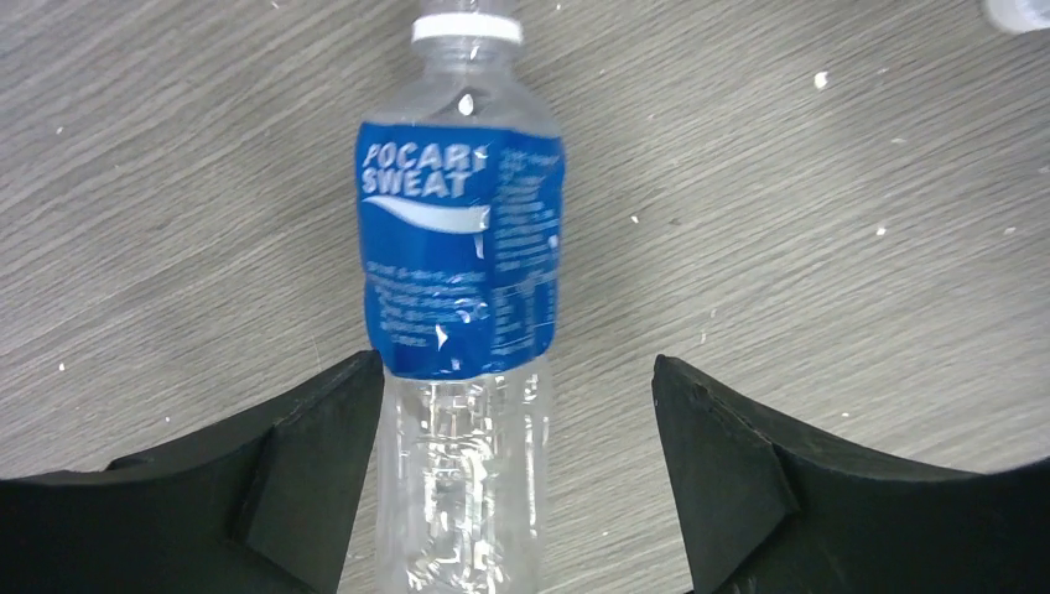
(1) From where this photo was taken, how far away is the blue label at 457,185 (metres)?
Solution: About 0.132 m.
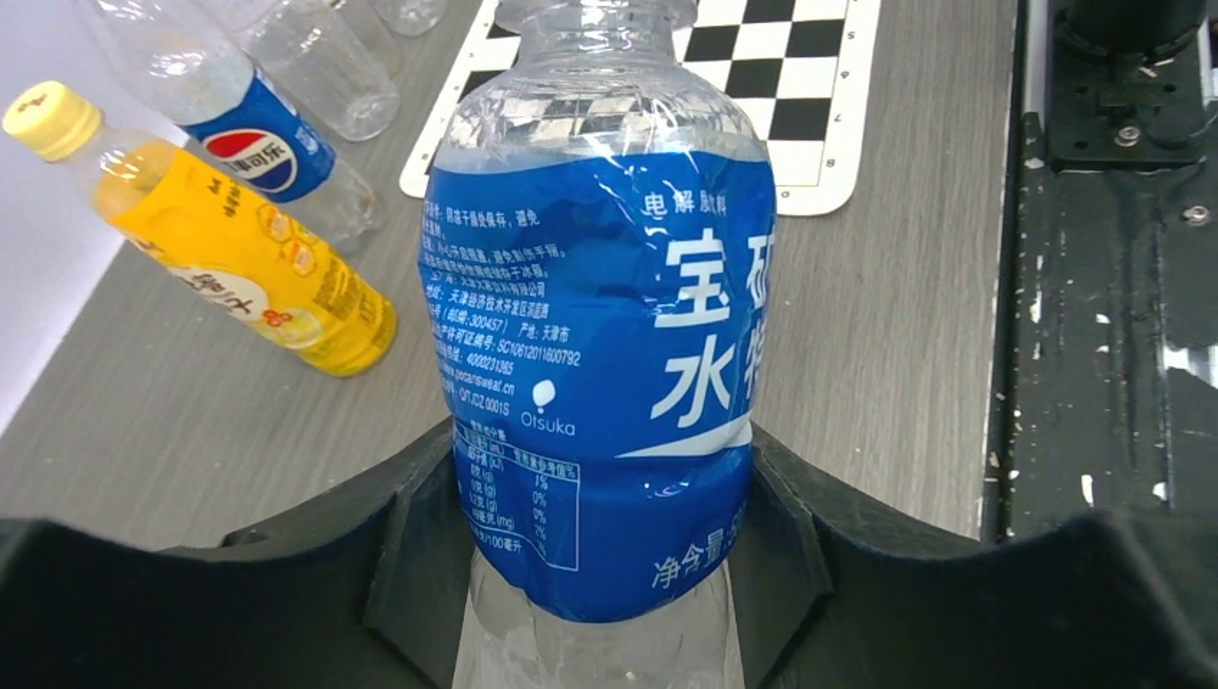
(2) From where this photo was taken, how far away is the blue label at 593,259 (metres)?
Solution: About 0.081 m.
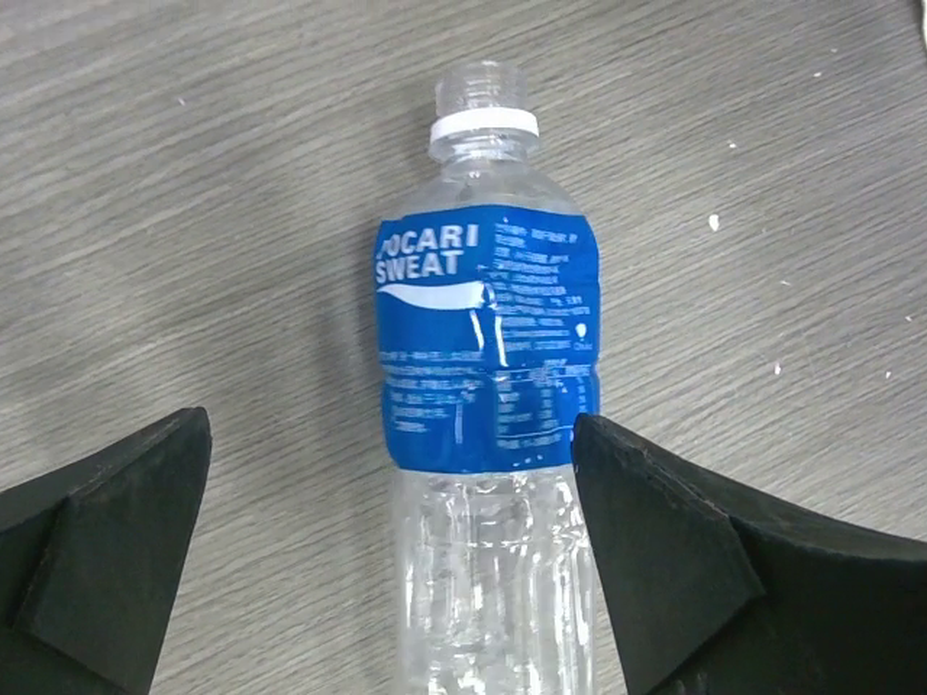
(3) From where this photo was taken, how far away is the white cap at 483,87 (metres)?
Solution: About 0.209 m.
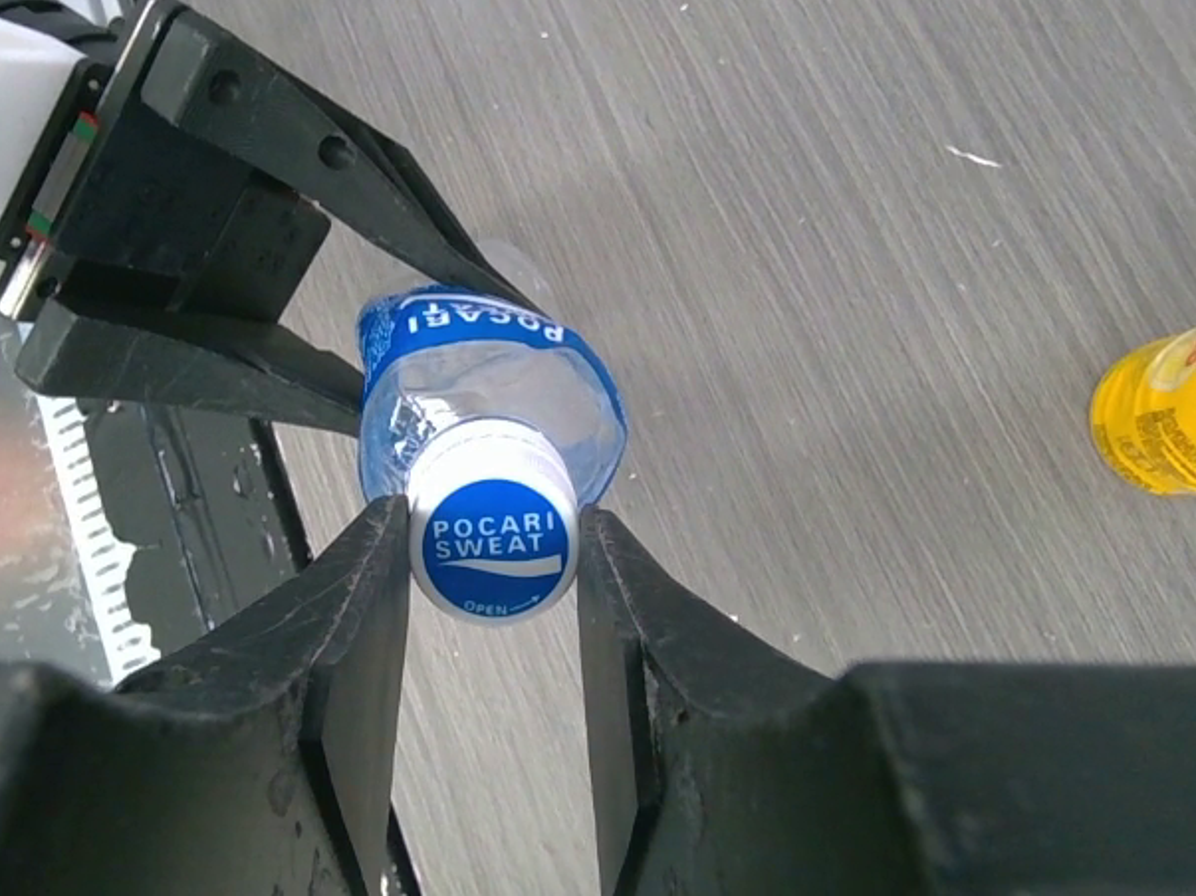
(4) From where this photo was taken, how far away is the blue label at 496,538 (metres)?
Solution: About 0.138 m.
